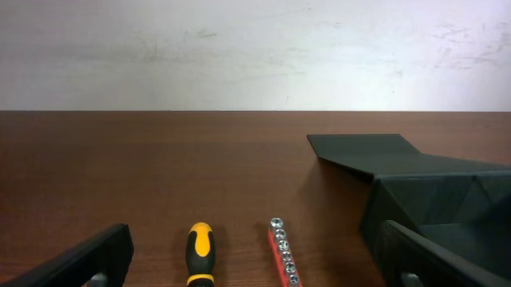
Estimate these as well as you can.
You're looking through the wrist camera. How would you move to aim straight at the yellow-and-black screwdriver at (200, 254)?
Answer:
5.5 centimeters left, then 13.7 centimeters down
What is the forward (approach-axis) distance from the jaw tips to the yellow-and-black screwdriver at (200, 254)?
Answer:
10.9 centimeters
